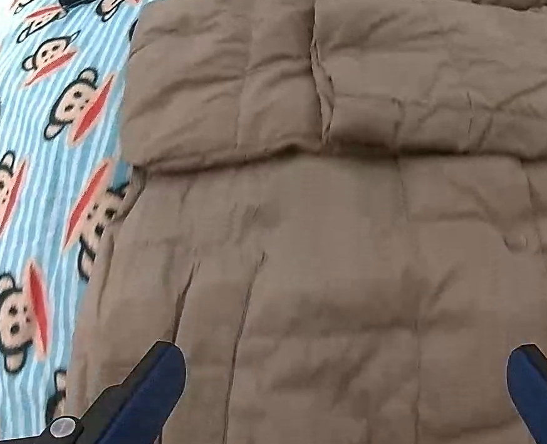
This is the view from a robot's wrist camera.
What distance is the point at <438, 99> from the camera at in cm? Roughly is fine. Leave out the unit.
23
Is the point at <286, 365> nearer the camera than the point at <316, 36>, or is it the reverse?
point at <286, 365>
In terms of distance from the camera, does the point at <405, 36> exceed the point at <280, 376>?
Yes
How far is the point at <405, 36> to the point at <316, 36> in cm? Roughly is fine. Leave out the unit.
6
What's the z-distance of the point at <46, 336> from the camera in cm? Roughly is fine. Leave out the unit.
24
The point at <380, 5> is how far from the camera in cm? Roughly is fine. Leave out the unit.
26
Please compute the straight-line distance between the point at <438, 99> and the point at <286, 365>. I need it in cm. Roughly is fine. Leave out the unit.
19
